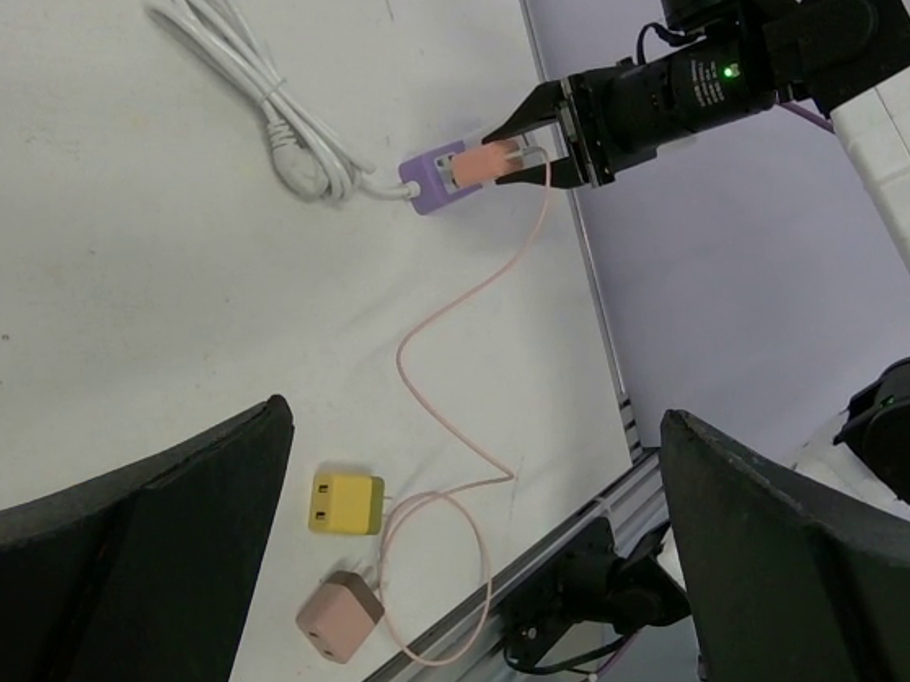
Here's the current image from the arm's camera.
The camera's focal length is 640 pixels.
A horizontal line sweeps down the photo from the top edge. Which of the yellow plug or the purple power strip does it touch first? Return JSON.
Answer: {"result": "the purple power strip"}
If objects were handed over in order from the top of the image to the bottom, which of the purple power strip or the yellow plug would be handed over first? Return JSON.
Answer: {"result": "the purple power strip"}
